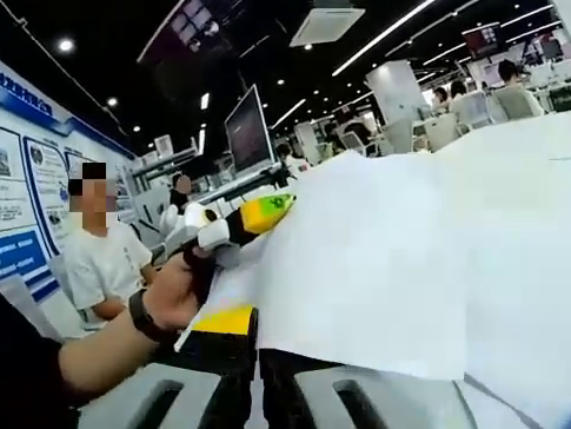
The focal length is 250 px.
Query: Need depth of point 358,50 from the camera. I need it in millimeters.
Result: 4038 millimeters
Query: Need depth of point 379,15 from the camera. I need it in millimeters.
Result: 2998 millimeters
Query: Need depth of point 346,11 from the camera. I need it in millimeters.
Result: 2389 millimeters
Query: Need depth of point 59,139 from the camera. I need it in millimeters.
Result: 1802 millimeters
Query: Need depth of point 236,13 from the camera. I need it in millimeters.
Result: 568 millimeters
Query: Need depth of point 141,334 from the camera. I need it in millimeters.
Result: 242 millimeters
